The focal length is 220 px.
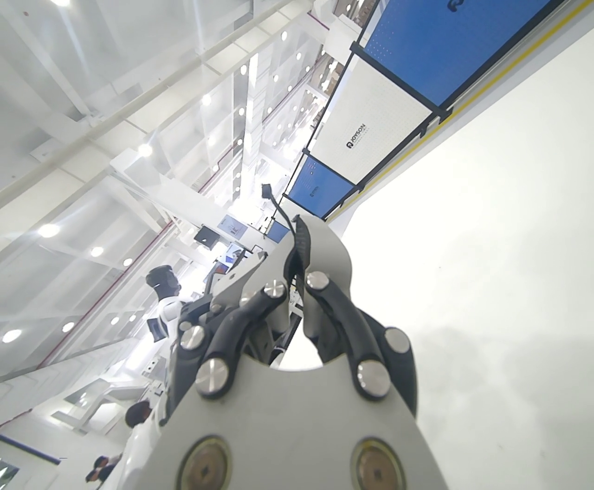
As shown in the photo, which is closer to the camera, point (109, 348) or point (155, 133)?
point (155, 133)

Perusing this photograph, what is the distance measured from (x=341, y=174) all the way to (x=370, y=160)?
17.78 inches

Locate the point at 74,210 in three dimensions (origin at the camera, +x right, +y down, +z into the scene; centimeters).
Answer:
(-561.0, -54.7, 507.7)

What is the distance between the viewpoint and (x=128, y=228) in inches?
264.21

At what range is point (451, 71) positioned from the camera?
168.1 cm

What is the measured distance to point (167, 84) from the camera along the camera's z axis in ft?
17.46

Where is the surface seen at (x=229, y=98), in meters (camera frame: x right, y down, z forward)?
(-2.313, -4.393, 6.772)

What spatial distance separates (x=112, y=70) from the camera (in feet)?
15.76

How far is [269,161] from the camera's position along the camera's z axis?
827.0 centimetres

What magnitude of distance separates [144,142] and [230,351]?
21.903 ft

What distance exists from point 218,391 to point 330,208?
3.54 meters

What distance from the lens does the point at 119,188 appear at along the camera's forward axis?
561.7 centimetres

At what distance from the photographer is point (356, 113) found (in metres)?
2.22

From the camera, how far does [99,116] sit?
490.2 cm

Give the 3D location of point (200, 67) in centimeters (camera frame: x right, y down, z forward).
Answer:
(-274.9, -450.0, 564.5)

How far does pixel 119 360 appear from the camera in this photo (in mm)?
7167

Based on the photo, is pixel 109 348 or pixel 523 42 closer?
pixel 523 42

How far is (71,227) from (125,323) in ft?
14.18

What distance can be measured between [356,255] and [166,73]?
748.0 cm

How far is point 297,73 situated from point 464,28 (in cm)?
812.7

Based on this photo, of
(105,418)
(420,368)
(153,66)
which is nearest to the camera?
(420,368)

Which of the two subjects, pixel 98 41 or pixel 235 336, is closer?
pixel 235 336

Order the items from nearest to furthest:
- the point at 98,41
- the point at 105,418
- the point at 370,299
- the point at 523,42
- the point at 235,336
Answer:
the point at 235,336 → the point at 370,299 → the point at 523,42 → the point at 98,41 → the point at 105,418
